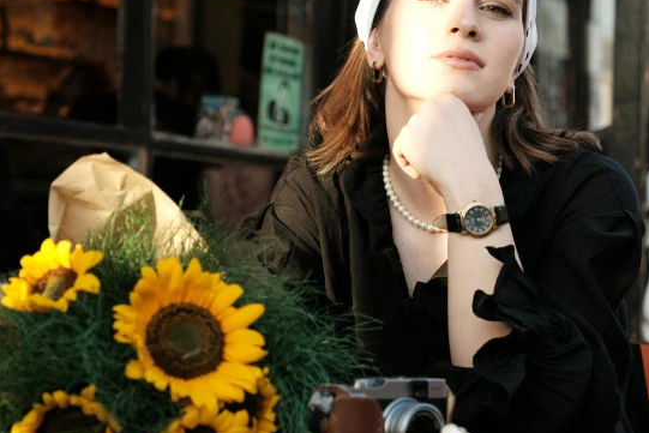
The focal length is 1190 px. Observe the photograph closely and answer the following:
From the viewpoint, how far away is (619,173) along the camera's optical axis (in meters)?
2.05

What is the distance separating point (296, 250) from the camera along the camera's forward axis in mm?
2038

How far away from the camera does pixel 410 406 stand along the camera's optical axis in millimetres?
1306

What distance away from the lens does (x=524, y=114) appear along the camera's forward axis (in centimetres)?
221

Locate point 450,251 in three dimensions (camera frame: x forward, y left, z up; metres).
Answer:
(1.72, -0.18, -0.05)

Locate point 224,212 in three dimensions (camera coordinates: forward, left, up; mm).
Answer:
(3909, 327, 12)

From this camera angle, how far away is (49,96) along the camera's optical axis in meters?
3.68

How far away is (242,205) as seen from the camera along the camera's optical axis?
4.11 m

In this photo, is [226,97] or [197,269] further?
[226,97]

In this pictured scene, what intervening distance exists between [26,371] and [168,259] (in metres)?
0.19

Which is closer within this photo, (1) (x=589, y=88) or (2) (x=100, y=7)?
(2) (x=100, y=7)

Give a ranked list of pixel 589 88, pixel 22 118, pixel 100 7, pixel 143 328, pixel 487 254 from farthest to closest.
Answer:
1. pixel 589 88
2. pixel 100 7
3. pixel 22 118
4. pixel 487 254
5. pixel 143 328

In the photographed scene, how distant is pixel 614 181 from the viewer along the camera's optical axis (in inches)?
79.1

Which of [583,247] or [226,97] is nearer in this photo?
[583,247]

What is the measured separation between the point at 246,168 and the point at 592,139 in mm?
2055

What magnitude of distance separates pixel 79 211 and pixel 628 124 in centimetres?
251

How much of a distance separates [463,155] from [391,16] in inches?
13.4

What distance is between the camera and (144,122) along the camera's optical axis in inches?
146

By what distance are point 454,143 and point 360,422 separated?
0.63 m

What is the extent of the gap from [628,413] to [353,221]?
60 centimetres

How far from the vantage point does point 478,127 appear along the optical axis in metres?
1.89

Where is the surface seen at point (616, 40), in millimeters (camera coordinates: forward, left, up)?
(3767, -927, 561)

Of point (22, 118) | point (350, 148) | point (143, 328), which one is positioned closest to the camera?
point (143, 328)
